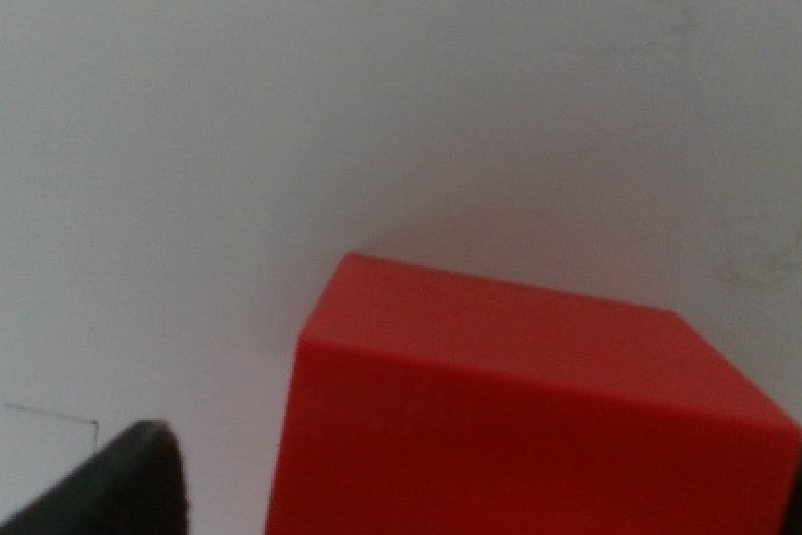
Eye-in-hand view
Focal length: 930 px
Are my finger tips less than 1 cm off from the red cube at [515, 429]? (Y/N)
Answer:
N
